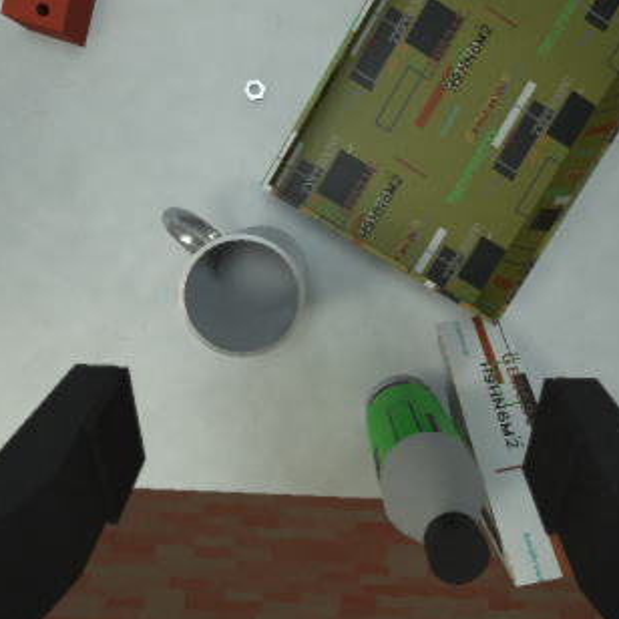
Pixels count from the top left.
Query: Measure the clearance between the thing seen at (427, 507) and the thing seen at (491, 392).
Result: 1.0 centimetres
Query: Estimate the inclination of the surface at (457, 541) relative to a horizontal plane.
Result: 0°
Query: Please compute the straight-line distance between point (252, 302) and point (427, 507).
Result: 20.3 centimetres
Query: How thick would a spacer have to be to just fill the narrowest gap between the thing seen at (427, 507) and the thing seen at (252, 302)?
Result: 9.3 centimetres
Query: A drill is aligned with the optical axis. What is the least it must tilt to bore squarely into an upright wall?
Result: 78°
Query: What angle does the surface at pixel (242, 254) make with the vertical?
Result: 90°
